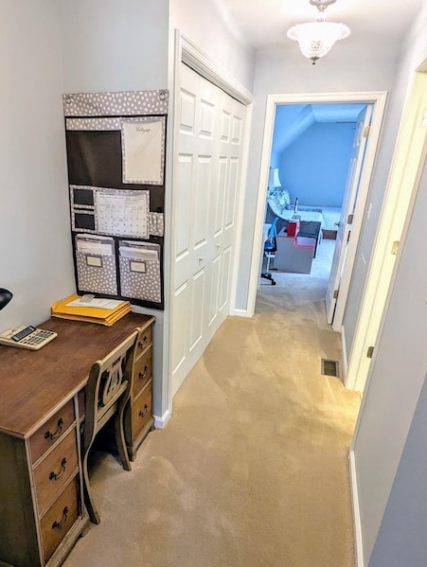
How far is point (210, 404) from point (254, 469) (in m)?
0.58

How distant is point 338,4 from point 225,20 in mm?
652

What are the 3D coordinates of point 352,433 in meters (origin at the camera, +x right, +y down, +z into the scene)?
(0.83, 0.91, 2.28)

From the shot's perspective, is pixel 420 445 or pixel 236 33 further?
pixel 236 33

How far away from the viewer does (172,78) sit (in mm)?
1712

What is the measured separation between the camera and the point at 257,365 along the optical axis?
2.97 m

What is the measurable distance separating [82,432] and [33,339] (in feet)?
1.54

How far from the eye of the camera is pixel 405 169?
235 centimetres

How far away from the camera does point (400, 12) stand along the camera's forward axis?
2.48m

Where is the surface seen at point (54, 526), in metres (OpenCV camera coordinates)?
(-0.59, 0.91, 1.28)

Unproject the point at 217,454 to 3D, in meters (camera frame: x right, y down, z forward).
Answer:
(0.02, 0.95, 2.00)

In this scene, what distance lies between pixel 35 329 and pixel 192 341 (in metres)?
1.28

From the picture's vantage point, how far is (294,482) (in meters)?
1.88

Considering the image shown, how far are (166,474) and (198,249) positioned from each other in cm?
143

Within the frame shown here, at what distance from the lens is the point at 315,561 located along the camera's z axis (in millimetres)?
1488

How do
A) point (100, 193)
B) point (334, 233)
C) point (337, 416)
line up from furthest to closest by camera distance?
point (334, 233) > point (337, 416) > point (100, 193)

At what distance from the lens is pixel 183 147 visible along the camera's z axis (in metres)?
2.05

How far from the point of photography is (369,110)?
338cm

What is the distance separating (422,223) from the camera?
60.7 inches

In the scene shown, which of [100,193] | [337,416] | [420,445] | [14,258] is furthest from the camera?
[337,416]

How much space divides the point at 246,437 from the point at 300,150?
27.3 feet

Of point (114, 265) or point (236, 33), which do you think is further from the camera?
point (236, 33)

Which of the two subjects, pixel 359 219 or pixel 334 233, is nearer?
pixel 359 219
